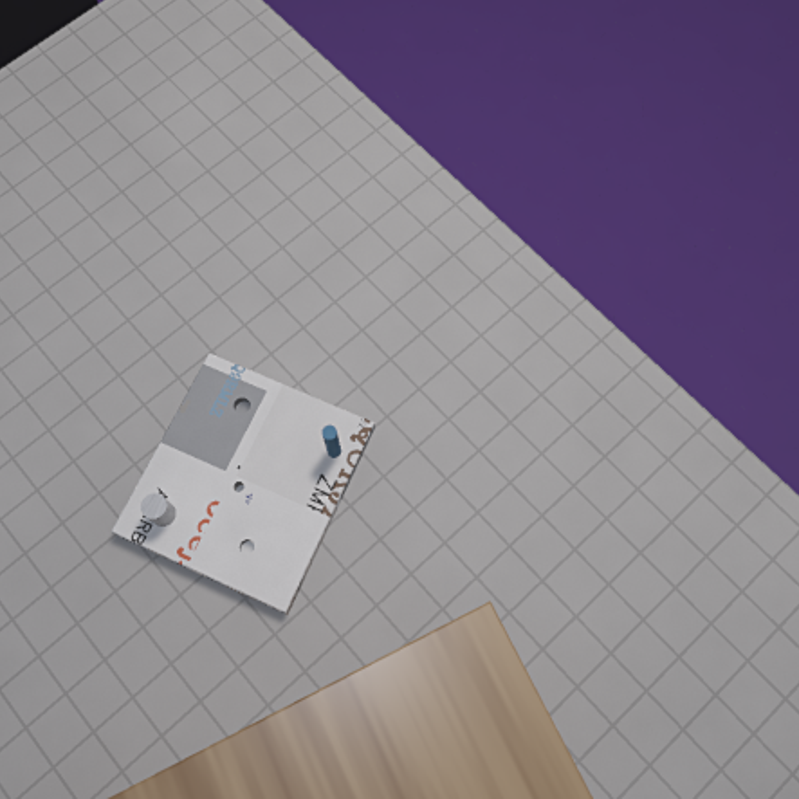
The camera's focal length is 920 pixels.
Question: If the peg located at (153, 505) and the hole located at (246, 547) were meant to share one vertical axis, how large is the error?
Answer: 1.5 inches

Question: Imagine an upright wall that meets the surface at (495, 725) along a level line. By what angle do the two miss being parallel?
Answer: 90 deg

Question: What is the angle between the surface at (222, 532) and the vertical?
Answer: 90 deg

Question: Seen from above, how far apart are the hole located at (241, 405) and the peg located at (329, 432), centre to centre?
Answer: 1.8 inches

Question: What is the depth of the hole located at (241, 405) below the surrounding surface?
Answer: 0.2 inches

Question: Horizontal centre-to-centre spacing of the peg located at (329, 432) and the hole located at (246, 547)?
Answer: 2.2 inches

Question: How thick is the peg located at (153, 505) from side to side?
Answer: 0.4 inches

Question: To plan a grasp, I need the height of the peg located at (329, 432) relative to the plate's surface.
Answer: 1.1 inches

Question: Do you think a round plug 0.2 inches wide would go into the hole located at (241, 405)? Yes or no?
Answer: yes

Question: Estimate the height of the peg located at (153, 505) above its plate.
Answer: 0.7 inches

